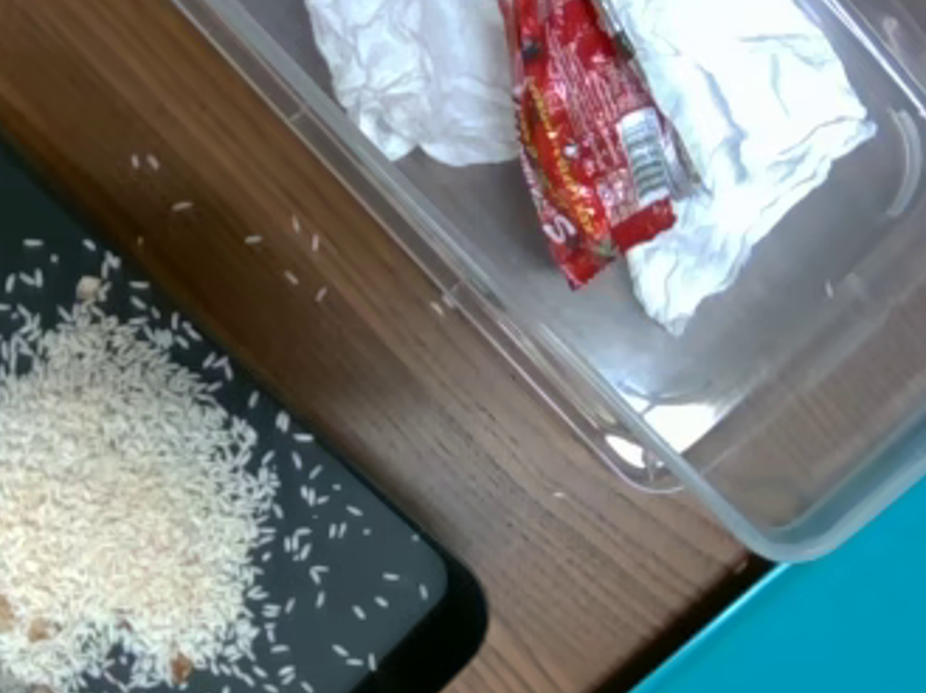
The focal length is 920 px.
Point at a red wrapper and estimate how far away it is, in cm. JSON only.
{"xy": [600, 159], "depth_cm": 31.7}
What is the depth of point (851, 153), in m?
0.35
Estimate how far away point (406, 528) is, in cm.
36.0
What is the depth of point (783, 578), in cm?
37.3
